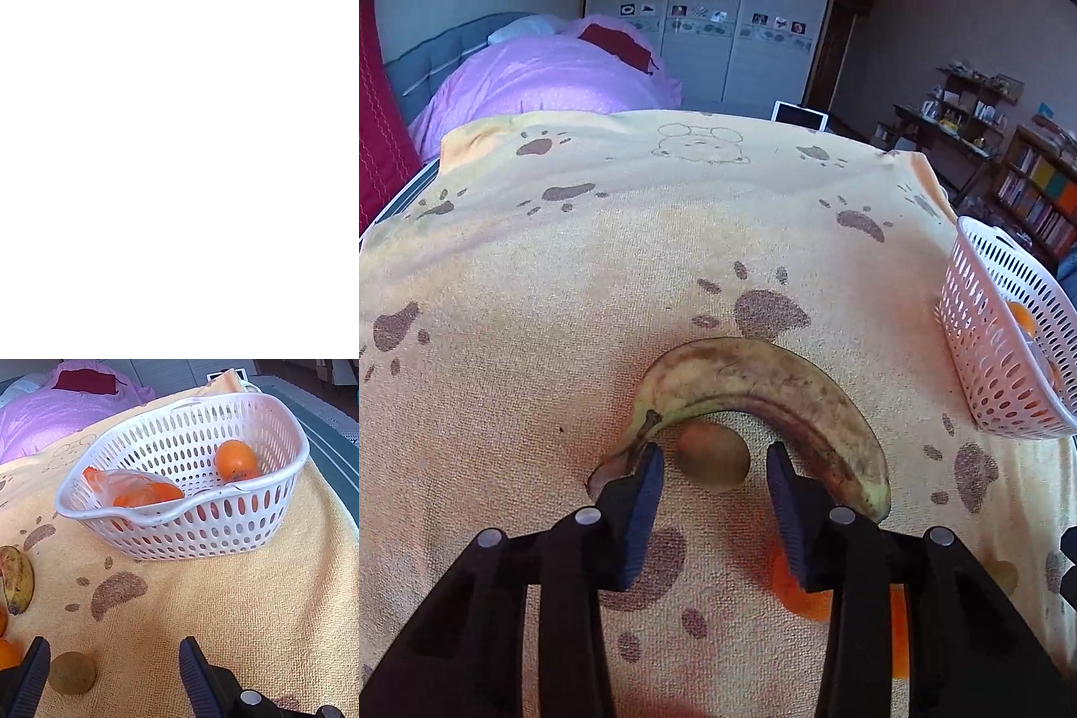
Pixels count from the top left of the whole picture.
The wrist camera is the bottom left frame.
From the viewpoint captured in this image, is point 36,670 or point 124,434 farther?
point 124,434

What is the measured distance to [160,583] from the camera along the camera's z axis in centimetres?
19.5

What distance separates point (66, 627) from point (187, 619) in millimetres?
90

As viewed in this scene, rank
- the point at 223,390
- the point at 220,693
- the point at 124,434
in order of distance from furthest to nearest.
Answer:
the point at 223,390, the point at 124,434, the point at 220,693

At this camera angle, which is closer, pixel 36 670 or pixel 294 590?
pixel 36 670

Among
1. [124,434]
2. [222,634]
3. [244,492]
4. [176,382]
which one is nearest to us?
[244,492]

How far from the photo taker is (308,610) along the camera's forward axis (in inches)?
5.79

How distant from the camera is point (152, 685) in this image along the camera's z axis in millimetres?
138

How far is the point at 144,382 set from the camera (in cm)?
338.6

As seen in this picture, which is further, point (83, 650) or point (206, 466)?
point (206, 466)

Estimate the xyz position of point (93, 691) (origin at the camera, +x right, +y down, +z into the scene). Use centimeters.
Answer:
(-4.6, 8.7, 14.1)

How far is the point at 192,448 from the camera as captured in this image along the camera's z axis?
27.4 centimetres

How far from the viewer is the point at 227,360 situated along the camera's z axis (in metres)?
3.162

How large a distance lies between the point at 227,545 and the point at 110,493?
90 millimetres

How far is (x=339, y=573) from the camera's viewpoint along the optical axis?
6.11 inches

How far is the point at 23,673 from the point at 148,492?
0.129 m

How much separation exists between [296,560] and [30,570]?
0.221 metres

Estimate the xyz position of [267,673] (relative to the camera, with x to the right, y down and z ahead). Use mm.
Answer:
(47, 65, 128)

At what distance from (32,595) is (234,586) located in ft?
0.562

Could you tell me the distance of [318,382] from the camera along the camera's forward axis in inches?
117.05

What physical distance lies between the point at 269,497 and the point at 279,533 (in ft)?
0.219

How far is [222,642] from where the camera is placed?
0.490 ft

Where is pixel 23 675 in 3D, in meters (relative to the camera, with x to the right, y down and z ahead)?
(-0.051, 0.046, 0.078)
